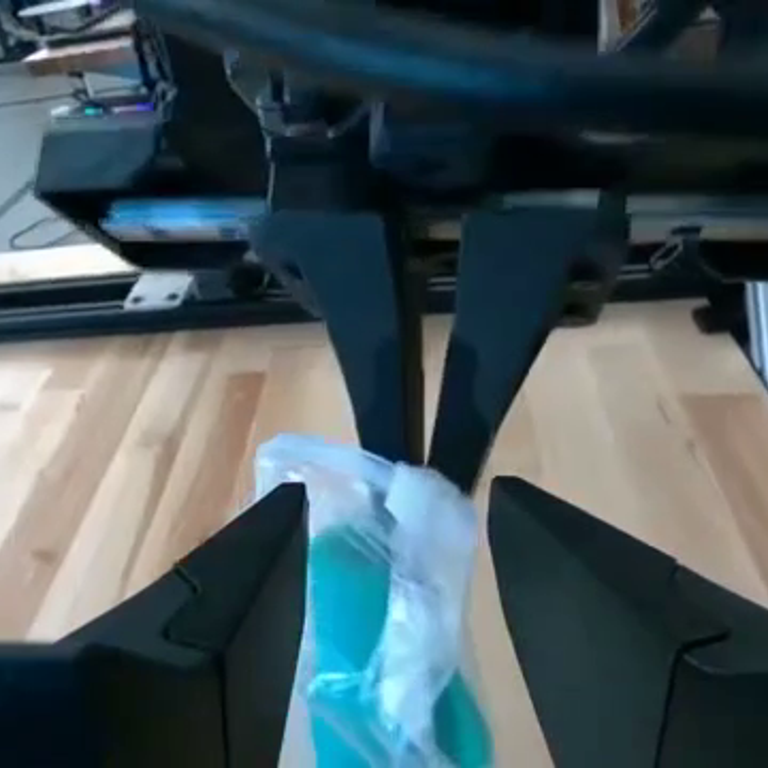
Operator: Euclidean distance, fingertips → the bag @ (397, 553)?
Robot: roughly 2.7 cm
